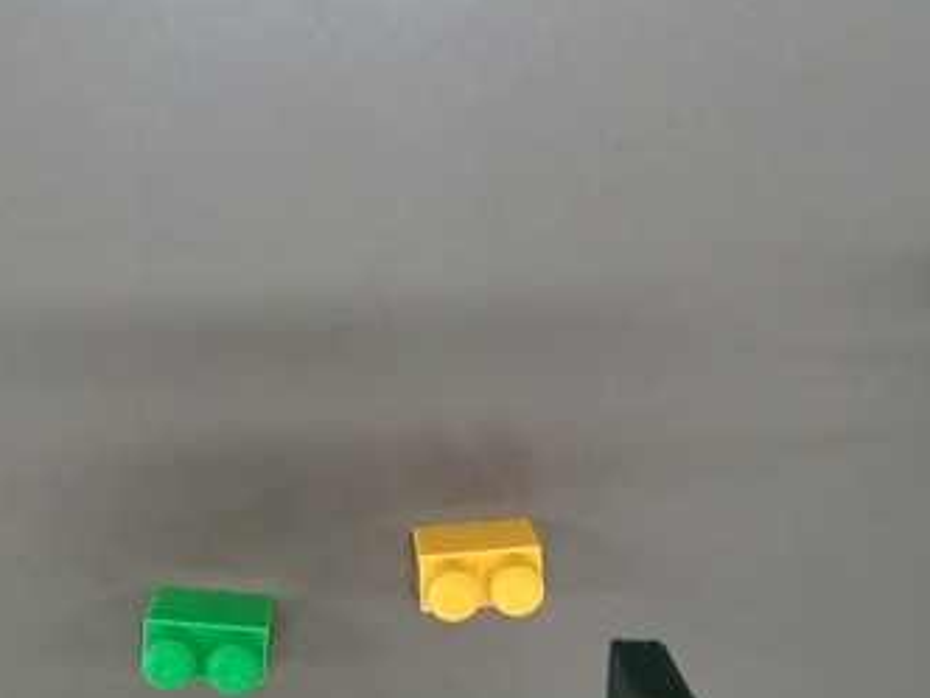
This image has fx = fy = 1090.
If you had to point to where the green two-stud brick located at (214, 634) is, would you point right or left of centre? left
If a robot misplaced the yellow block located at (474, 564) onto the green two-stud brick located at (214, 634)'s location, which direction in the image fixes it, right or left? right
